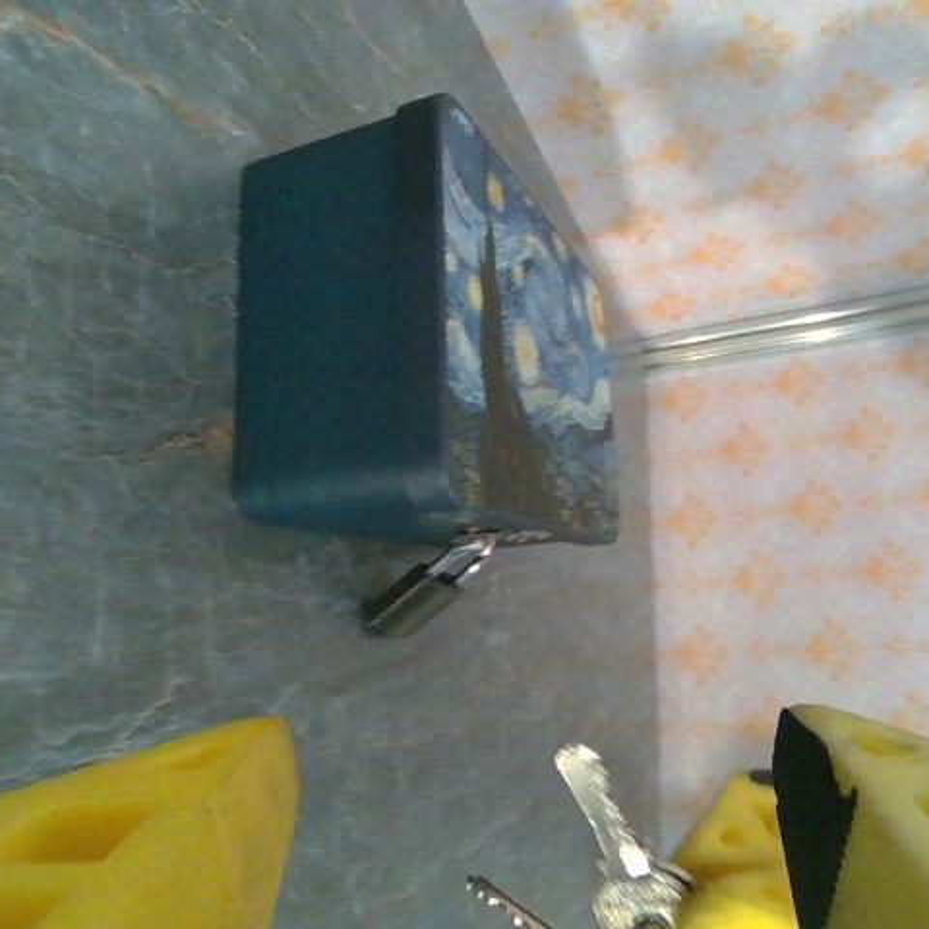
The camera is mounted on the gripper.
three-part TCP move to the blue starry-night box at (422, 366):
left 33 millimetres, then up 6 millimetres, then forward 130 millimetres
